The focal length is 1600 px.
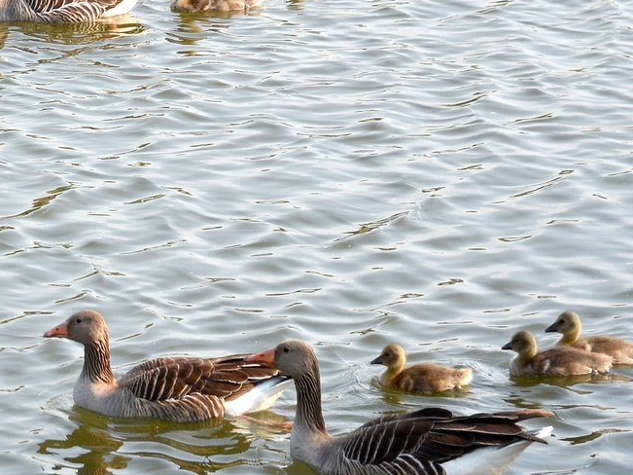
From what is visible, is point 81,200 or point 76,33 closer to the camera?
point 81,200

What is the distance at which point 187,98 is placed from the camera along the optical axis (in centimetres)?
1618

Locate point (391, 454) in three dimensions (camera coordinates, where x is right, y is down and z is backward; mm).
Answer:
(474, 1377, -10256)

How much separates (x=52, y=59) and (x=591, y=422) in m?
8.65

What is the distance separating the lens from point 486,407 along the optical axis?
11.2 meters

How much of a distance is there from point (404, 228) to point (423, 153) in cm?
158

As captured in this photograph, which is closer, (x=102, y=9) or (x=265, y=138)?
(x=265, y=138)

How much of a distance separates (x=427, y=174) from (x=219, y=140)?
206 centimetres

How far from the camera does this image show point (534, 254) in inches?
524

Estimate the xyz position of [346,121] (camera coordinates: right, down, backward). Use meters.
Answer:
(0.29, -1.14, -15.60)

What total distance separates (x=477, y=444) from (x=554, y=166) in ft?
17.3

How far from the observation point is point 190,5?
59.9 ft

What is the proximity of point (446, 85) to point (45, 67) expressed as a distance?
436cm

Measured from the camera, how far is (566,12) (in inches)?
726

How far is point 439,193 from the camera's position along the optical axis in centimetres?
1426

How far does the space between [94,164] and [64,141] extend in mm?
660

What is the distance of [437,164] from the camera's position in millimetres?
14831

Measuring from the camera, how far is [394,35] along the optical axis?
58.2ft

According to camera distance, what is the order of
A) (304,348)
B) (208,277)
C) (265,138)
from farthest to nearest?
(265,138), (208,277), (304,348)

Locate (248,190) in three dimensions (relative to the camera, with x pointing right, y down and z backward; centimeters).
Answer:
(-61, -42, -1421)

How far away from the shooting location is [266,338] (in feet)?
38.9

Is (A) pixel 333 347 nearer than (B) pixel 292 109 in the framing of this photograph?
Yes

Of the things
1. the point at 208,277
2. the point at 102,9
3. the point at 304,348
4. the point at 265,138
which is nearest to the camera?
the point at 304,348
